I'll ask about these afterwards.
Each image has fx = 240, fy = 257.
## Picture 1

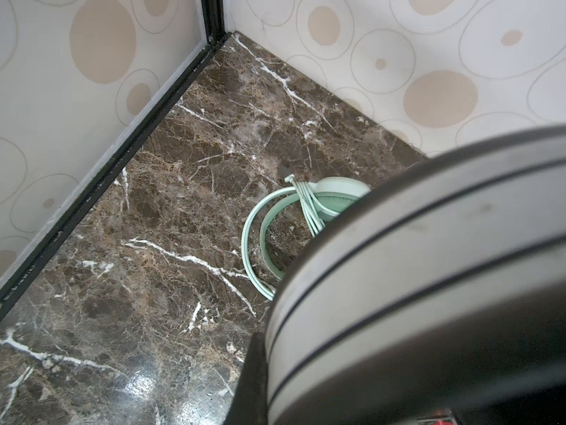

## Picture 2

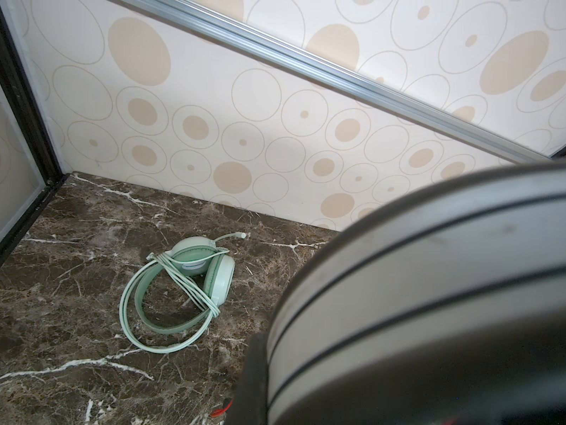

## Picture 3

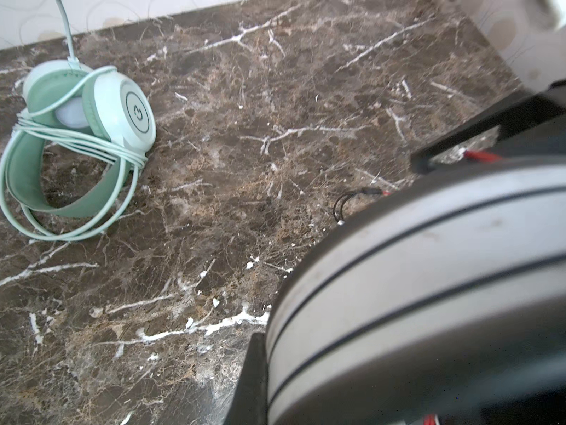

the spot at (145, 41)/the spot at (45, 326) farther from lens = spot at (145, 41)
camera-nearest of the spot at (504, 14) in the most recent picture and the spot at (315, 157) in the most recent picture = spot at (315, 157) in the most recent picture
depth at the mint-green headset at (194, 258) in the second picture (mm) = 478
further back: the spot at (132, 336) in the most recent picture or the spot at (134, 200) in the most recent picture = spot at (134, 200) in the most recent picture
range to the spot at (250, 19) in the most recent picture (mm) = 472
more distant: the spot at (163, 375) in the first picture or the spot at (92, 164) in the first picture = spot at (92, 164) in the first picture
